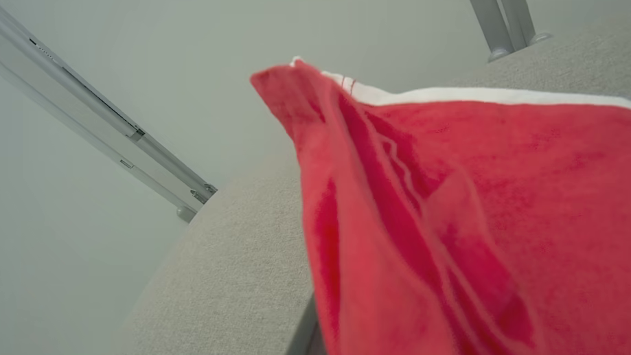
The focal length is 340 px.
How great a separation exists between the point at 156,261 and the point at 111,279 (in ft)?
0.42

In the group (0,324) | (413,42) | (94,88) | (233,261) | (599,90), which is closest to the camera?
(599,90)

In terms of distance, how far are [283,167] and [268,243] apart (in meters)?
0.15

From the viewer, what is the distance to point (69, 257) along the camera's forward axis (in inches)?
36.89

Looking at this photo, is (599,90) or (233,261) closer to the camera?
(599,90)

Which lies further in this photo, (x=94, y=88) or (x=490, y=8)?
(x=94, y=88)

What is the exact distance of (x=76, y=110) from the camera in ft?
3.46

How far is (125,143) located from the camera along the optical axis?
1.14 metres

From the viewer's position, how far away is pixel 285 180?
16.99 inches

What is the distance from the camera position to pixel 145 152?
1174 millimetres

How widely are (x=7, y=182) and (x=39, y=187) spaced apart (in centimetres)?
6.6

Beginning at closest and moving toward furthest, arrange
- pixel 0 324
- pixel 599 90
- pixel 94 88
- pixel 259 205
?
pixel 599 90 < pixel 259 205 < pixel 0 324 < pixel 94 88

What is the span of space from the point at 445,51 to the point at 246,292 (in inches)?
22.01

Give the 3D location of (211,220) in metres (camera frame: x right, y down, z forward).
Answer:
(-0.154, 0.065, 0.521)

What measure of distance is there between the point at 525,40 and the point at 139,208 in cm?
110.8

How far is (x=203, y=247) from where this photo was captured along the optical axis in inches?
18.23

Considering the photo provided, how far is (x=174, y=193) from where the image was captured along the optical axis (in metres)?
1.20

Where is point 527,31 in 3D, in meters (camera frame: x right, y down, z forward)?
(0.356, -0.248, 0.547)

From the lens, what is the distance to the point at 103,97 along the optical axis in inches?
43.66

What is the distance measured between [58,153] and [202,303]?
2.900 feet

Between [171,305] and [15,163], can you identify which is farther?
[15,163]

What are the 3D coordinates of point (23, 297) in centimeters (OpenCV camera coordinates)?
(-70.3, 29.0, 84.3)

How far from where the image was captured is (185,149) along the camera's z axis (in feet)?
3.80
